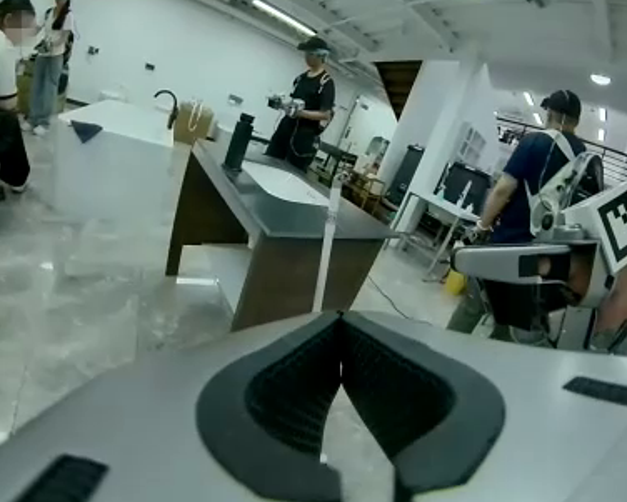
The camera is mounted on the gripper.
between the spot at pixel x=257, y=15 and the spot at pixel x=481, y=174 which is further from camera The spot at pixel x=257, y=15.
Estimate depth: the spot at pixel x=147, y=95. 3.40 metres.
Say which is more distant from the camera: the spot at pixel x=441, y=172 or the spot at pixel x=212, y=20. The spot at pixel x=212, y=20.
